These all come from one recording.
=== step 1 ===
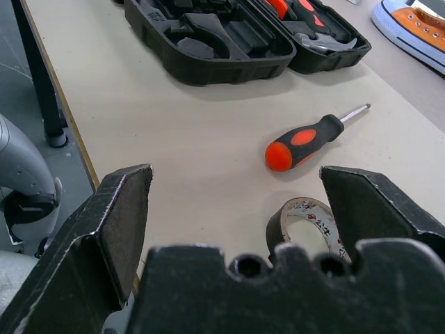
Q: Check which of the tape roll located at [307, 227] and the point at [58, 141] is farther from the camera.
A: My answer is the point at [58, 141].
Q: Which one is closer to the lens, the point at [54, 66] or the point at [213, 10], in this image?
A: The point at [54, 66] is nearer the lens.
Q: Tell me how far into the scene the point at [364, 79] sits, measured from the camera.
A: About 35.5 centimetres from the camera.
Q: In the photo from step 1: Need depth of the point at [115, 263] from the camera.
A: The point at [115, 263] sits about 6.2 centimetres away.
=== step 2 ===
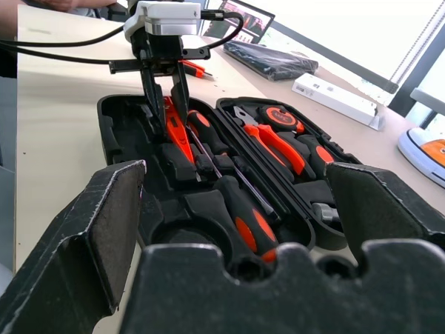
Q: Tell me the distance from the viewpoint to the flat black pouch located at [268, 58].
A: I'd say 66.0 centimetres.
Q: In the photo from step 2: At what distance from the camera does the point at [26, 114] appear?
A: It's 29.3 centimetres away.
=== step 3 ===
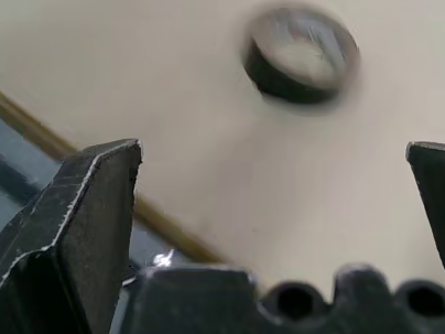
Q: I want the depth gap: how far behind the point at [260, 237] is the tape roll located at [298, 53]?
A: Depth difference is 4.8 centimetres.
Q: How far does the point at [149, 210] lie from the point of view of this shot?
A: The depth is 14.1 centimetres.
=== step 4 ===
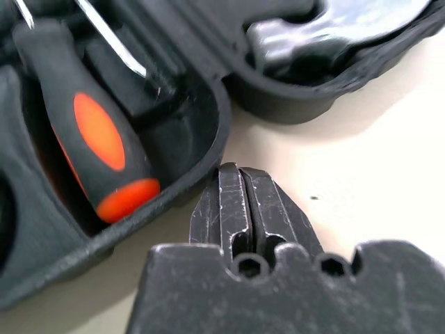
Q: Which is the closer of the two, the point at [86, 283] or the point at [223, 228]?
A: That would be the point at [223, 228].
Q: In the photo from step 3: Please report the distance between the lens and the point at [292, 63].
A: It's roughly 18.2 centimetres from the lens.
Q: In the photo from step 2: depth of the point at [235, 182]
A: It's 26.6 centimetres away.
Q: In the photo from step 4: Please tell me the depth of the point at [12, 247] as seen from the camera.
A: Looks like 8.4 centimetres.
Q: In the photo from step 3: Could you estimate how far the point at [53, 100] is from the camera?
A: Looks like 15.6 centimetres.
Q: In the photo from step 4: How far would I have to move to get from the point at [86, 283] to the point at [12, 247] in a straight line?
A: I'd say 2.6 centimetres.
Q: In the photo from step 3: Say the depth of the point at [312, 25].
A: Around 19.7 centimetres.
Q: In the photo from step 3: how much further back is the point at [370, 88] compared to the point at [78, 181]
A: Approximately 11.5 centimetres.
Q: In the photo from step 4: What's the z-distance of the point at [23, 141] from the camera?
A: I'd say 9.2 centimetres.
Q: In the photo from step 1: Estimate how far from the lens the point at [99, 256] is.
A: That's 5.8 centimetres.
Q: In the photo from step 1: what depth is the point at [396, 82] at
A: About 39.0 centimetres from the camera.
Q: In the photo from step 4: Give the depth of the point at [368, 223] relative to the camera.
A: The camera is 10.1 centimetres from the point at [368, 223].
